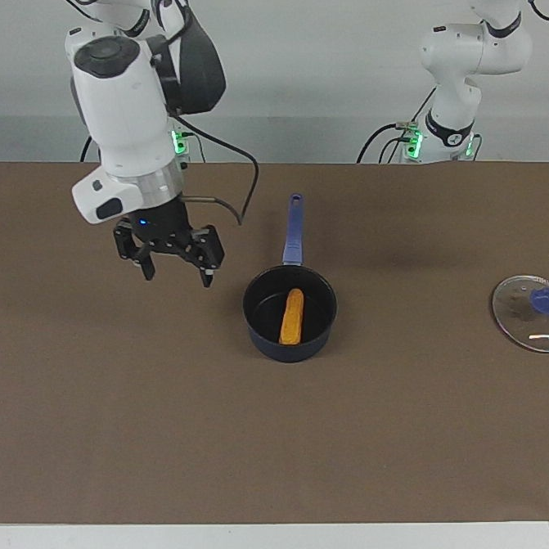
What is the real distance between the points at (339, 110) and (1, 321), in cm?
138.1
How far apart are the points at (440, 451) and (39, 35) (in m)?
1.681
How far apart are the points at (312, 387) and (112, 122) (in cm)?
58.3
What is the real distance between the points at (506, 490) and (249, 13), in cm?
146.8
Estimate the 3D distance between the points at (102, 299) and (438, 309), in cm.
67.4
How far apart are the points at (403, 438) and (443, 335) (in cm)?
22.2
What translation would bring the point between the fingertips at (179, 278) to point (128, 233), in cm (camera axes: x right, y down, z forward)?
-5.9, -6.5, -5.3
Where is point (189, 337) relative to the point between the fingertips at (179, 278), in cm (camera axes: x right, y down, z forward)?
-2.6, 12.3, 21.2
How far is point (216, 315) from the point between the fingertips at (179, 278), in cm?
25.2
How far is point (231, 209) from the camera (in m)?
1.152
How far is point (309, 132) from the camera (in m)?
1.994
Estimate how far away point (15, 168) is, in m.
1.215
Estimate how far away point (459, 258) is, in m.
1.075
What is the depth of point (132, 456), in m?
0.830
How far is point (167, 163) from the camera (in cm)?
58.6
